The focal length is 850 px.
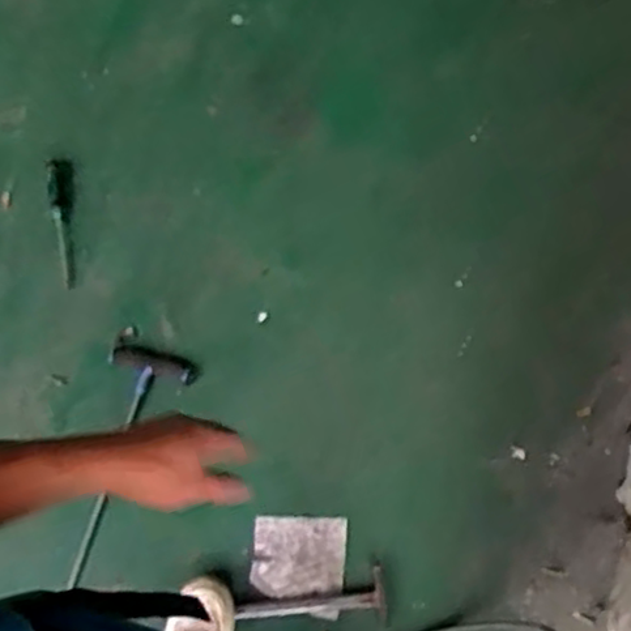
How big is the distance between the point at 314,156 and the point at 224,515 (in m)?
0.71

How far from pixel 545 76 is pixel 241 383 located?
2.821ft

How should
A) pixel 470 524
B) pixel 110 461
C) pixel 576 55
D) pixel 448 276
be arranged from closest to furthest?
1. pixel 110 461
2. pixel 470 524
3. pixel 448 276
4. pixel 576 55

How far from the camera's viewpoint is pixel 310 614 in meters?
1.38

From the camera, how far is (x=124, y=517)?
55.87 inches

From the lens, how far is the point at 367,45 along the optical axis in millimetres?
1760

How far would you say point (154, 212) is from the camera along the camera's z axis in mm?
1691

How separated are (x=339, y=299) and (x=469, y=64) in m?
0.58

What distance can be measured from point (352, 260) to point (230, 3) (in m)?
0.69

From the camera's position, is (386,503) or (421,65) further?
(421,65)

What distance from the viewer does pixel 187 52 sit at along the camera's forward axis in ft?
6.04

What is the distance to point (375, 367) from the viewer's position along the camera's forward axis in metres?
1.52

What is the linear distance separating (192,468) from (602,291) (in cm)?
106.7

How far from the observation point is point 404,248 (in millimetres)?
1579

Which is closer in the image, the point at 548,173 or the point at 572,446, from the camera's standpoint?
the point at 572,446

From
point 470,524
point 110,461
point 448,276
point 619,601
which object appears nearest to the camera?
point 110,461

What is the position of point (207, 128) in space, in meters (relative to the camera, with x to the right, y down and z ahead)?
(-0.213, -0.369, 1.711)

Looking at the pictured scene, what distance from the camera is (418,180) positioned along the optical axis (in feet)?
5.34

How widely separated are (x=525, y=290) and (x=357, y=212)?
352mm

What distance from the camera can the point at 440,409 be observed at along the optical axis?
148.0 centimetres

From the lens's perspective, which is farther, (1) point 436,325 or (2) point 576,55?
(2) point 576,55

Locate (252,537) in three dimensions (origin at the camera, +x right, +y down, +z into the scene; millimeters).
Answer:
(-106, 376, 1433)

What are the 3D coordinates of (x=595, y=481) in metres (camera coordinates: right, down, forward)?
(0.468, 0.278, 1.383)
